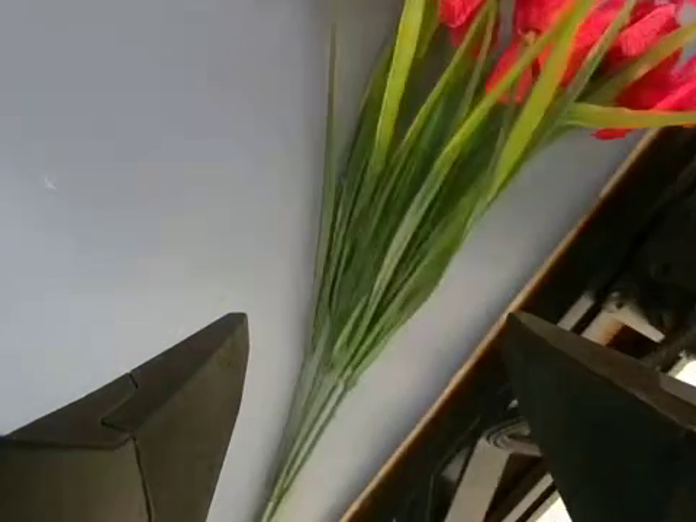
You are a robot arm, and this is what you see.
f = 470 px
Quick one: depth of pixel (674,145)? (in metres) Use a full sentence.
In this image, the depth of pixel (674,145) is roughly 0.160 metres.
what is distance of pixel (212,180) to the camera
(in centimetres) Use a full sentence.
From the lens, pixel (212,180) is about 14.6 centimetres away.
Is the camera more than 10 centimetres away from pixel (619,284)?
yes
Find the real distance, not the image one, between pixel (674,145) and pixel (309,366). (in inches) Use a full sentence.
The vector from pixel (674,145) to pixel (309,366) has a length of 6.0 inches.
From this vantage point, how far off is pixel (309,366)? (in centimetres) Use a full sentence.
Pixel (309,366) sits 18.4 centimetres from the camera.
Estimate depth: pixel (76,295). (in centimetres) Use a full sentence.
From the lens, pixel (76,295) is about 15.5 centimetres away.
